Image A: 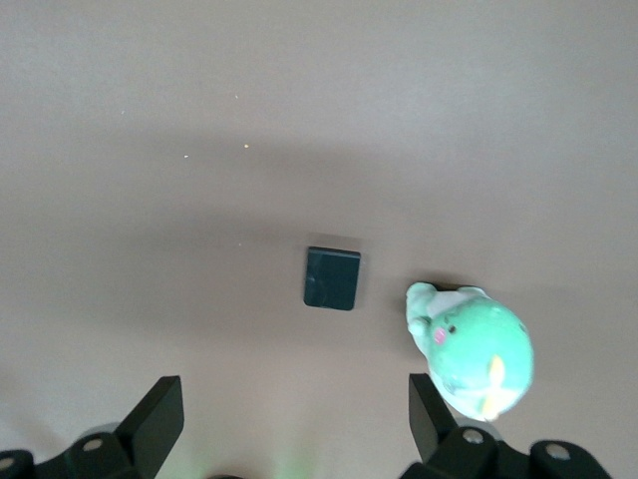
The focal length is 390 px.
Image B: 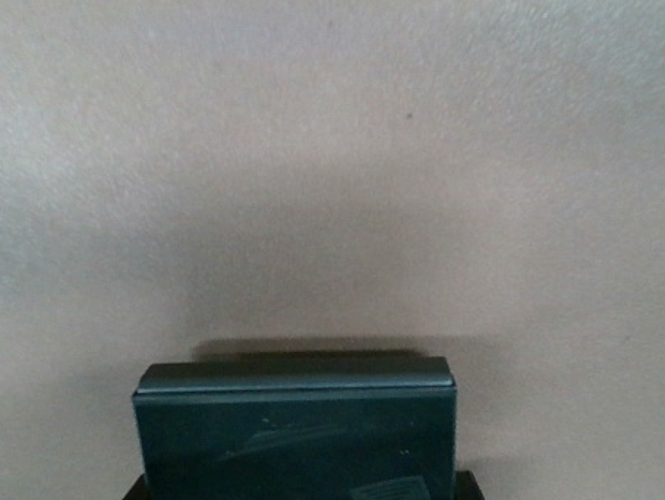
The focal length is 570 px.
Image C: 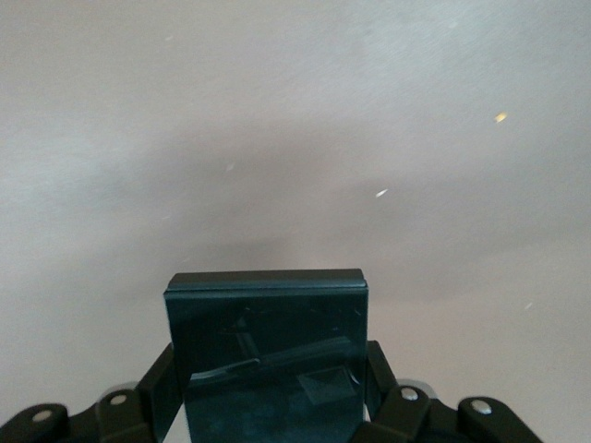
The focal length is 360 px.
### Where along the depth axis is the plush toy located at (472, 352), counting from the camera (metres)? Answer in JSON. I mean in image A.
{"result_m": 0.363}

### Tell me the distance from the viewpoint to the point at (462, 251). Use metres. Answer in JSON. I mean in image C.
{"result_m": 0.241}

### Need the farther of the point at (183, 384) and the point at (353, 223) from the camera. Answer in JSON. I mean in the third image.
{"result": "point at (353, 223)"}

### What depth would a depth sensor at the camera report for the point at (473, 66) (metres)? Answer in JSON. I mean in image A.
{"result_m": 0.443}

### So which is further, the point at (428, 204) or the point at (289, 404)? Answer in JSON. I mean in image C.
{"result": "point at (428, 204)"}

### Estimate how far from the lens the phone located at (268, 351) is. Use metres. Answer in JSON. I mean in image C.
{"result_m": 0.143}

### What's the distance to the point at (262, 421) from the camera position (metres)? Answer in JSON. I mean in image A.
{"result_m": 0.624}

